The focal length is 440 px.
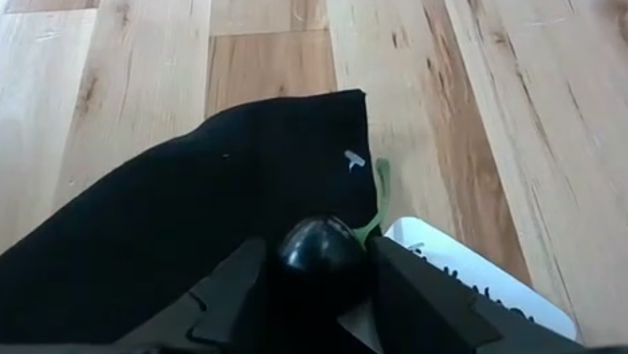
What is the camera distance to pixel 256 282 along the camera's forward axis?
8.2 centimetres

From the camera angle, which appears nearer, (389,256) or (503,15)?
(389,256)

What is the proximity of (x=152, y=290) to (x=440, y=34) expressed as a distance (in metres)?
0.13

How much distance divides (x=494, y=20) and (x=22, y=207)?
0.561 ft

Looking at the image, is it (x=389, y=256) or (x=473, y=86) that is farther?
(x=473, y=86)

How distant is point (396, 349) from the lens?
0.09m

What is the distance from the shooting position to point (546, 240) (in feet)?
0.40

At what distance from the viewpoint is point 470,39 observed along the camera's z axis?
6.25 inches

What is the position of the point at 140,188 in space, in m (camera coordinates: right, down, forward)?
(-0.046, 0.003, 0.113)

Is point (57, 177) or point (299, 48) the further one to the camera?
point (299, 48)

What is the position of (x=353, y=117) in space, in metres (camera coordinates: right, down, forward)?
(0.011, -0.017, 0.127)

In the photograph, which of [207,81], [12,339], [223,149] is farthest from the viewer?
[207,81]

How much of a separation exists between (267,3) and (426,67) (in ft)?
0.21

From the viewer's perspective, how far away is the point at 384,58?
0.505 ft

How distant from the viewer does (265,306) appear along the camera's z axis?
0.311 feet

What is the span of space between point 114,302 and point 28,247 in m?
0.03

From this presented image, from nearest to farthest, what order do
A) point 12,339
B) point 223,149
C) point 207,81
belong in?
point 12,339
point 223,149
point 207,81

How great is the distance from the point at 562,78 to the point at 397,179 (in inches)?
2.76

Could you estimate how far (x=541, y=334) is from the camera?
0.06 meters

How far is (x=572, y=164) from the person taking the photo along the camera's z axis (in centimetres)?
13.4

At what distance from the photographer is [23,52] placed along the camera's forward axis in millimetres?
153

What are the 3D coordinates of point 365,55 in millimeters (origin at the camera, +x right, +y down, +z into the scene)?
(18, -42, 154)

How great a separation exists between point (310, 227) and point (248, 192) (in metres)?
0.02
